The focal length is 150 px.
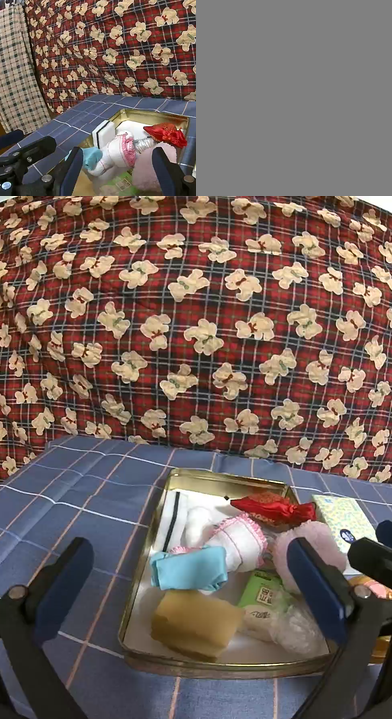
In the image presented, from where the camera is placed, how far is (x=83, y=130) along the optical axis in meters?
0.45

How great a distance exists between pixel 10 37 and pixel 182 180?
3.652 ft

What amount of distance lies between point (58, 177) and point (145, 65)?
0.47 meters

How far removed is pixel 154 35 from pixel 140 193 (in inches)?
16.64

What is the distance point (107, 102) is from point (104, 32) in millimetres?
285

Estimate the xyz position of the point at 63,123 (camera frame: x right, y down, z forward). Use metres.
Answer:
(-0.127, 0.091, 0.515)

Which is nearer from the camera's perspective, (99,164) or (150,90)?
(99,164)

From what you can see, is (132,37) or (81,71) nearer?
(132,37)

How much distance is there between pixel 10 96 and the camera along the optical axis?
2.984 feet

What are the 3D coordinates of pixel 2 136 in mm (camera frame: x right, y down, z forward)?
(-144, 52, 178)

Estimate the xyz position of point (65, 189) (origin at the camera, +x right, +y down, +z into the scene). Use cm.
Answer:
(-2.0, 5.2, 7.0)

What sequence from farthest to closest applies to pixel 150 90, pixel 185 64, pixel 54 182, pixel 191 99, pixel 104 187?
pixel 150 90 → pixel 191 99 → pixel 185 64 → pixel 104 187 → pixel 54 182

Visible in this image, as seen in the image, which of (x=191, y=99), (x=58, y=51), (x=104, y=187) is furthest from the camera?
(x=58, y=51)

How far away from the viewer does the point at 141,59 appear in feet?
1.56

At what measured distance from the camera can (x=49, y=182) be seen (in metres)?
0.07

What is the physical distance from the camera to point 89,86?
77.2cm

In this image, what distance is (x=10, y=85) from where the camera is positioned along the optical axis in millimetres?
894

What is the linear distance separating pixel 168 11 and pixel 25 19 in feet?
3.13

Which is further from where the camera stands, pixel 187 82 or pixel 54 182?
pixel 187 82

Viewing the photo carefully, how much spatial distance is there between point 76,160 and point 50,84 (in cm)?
92.9

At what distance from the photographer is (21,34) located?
2.789 ft

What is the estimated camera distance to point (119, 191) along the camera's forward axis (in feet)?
0.61

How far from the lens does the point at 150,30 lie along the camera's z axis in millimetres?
400
